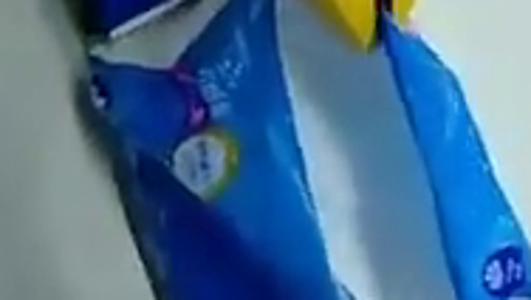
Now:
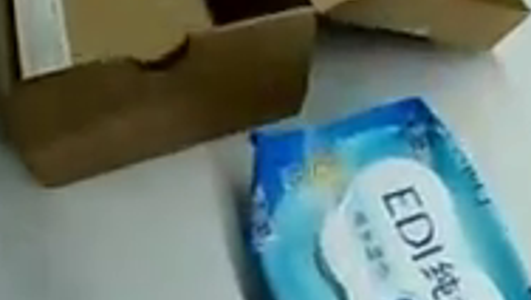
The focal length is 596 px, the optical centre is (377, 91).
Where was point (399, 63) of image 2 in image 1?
out of view
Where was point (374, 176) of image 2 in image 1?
out of view
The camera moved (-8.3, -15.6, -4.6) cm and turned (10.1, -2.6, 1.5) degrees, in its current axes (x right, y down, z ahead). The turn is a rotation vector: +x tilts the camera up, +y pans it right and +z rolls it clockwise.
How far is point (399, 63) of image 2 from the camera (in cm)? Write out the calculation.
Same point in image 1: out of view, so can't triangulate
Estimated depth ≈ 38.6 cm
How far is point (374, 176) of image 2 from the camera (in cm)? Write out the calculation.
Same point in image 1: out of view, so can't triangulate
Estimated depth ≈ 29.1 cm
